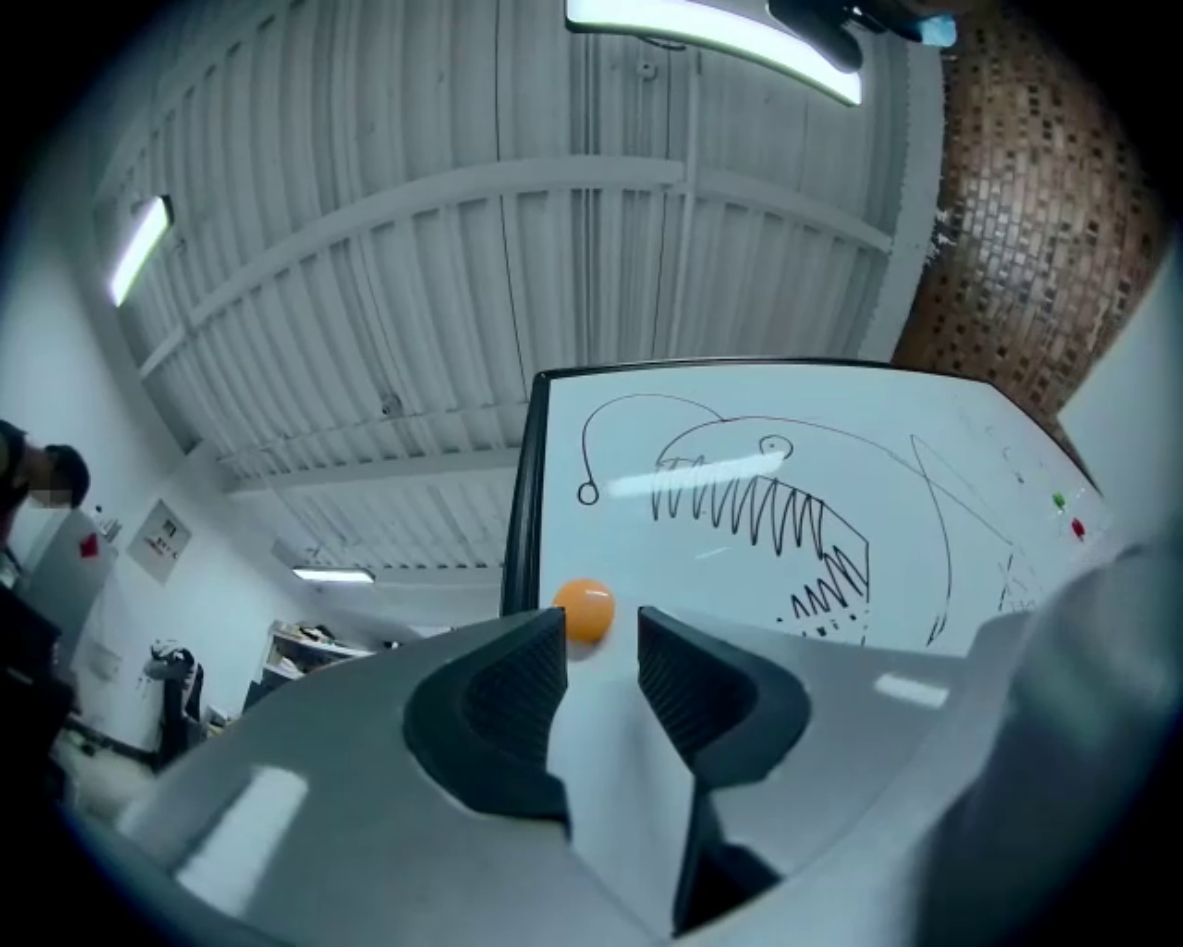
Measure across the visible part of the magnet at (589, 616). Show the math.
Actual size ≈ 3.1 cm
Opposite edges: (573, 579), (600, 640)
Size in pixels = √((600 - 573)² + (640 - 579)²) = 67 px
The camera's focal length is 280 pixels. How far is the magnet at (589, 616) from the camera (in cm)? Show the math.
Depth = focal length × actual size / size in pixels = 280 × 3.1 / 67 = 13.0 cm
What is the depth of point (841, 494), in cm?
16.1
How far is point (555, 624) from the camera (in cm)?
9.1
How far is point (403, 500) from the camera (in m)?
2.025
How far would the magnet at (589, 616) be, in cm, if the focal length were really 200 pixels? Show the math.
Depth = focal length × actual size / size in pixels = 200 × 3.1 / 67 = 9.3 cm
